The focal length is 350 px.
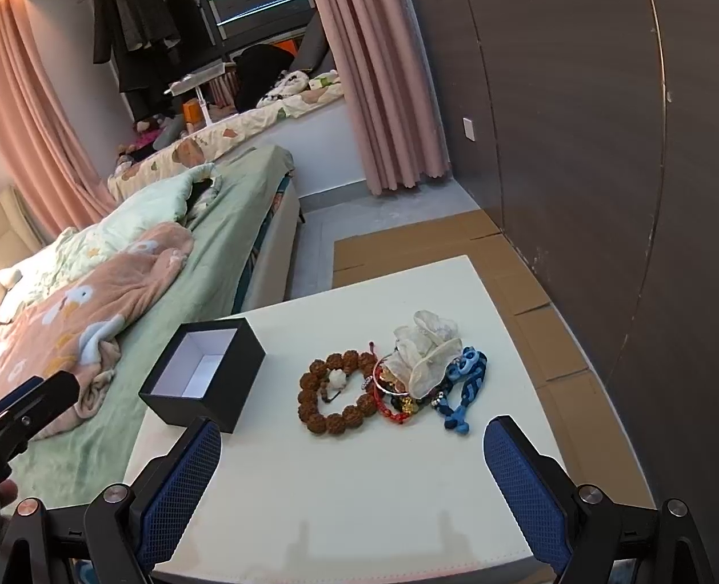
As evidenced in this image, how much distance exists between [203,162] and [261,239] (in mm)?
940

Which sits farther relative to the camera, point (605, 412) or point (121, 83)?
point (121, 83)

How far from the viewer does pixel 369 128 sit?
1531 millimetres

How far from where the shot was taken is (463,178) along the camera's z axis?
1605 mm

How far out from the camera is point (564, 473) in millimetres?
71

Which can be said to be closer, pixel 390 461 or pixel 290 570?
pixel 290 570

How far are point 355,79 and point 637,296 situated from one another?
140.4cm

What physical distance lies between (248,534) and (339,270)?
116.1 centimetres

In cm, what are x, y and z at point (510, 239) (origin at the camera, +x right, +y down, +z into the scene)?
(54.6, -19.8, 119.1)

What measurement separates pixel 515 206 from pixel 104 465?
1224 millimetres

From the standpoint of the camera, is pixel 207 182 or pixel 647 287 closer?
pixel 647 287

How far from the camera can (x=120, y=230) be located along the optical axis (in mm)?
879

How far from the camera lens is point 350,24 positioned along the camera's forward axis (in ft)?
4.011

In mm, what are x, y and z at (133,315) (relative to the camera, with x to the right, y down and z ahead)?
(-423, 36, 562)

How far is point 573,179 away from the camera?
65.4cm

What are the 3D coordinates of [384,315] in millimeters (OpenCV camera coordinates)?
(29, 27, 406)

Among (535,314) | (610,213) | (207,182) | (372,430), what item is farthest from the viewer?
(207,182)

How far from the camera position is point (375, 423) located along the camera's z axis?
0.964 ft

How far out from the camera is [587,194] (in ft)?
2.011

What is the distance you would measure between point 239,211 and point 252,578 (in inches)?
35.63

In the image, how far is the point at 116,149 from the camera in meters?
1.873

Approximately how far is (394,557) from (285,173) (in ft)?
5.238

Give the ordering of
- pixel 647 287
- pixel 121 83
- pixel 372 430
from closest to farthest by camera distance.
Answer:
1. pixel 372 430
2. pixel 647 287
3. pixel 121 83
